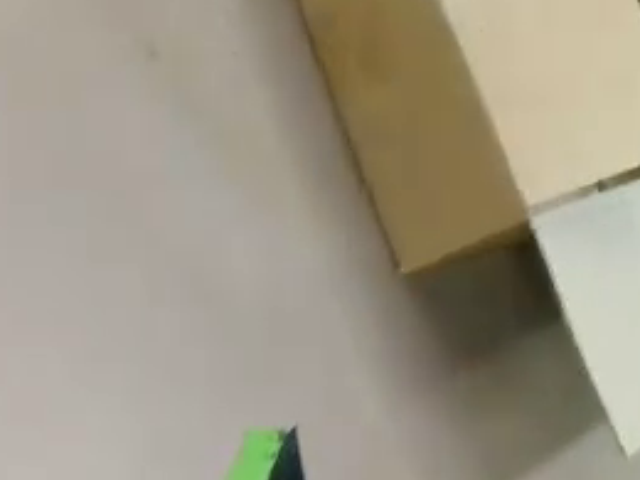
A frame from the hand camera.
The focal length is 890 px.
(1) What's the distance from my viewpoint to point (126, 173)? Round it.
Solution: 0.42 meters
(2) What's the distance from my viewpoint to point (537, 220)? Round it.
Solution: 0.43 meters
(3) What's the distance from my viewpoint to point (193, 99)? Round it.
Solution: 0.45 meters
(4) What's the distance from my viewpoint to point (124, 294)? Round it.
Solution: 0.40 meters
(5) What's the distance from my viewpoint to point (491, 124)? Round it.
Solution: 0.43 meters
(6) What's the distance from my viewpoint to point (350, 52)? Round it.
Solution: 0.50 meters
